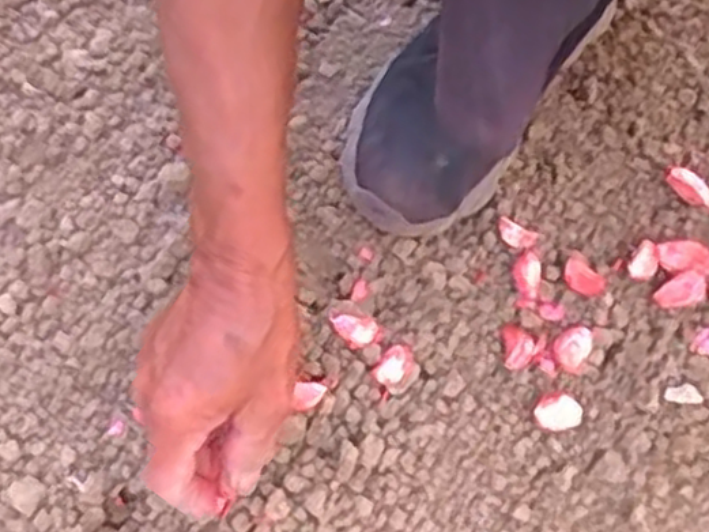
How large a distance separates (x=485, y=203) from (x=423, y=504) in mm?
197

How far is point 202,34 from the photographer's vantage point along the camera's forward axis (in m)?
0.403

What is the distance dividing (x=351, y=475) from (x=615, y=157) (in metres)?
0.287

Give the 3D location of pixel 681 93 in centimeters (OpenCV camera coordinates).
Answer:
(23.4, -12.5, 65.5)

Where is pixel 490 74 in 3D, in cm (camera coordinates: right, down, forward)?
(6.4, -9.0, 42.1)

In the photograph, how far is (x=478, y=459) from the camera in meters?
0.555

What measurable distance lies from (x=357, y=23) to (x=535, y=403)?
0.304 meters

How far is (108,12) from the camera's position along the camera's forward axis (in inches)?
25.69

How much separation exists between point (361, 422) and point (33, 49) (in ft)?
1.159

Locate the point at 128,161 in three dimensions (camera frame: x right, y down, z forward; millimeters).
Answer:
(-154, -71, 604)

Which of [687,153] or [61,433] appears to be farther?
[687,153]

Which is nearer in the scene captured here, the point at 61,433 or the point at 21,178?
the point at 61,433

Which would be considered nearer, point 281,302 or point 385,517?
point 281,302

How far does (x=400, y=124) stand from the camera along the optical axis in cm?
57.9

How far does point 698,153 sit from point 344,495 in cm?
34.3

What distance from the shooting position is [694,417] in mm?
567

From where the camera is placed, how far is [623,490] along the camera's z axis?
0.553 metres

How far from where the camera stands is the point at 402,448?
21.63 inches

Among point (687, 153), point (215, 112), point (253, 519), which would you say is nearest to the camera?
point (215, 112)

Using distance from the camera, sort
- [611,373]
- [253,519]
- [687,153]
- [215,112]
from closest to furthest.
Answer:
[215,112], [253,519], [611,373], [687,153]

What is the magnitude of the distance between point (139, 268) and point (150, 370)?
0.452 ft

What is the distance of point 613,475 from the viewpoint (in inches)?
21.91

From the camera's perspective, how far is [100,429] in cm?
54.6
